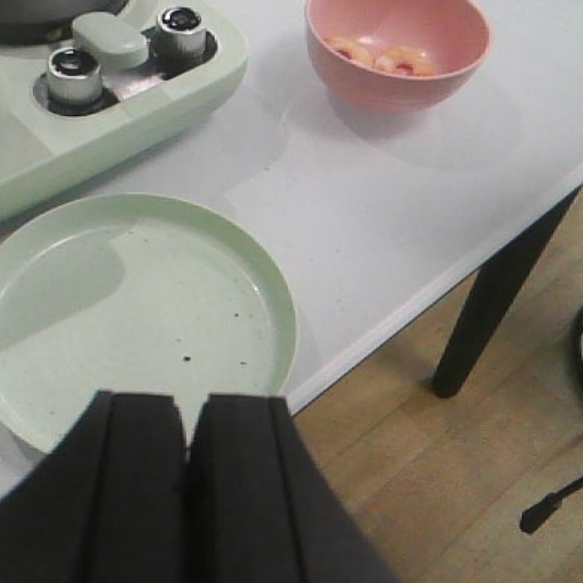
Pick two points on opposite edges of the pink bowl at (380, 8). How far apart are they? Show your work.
Actual span ≈ 13.0 cm
Opposite edges: (307, 41), (489, 41)
Span in the image = 489 − 307 = 182 px
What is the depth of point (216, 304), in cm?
43.6
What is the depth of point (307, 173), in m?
0.516
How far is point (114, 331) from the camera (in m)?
0.421
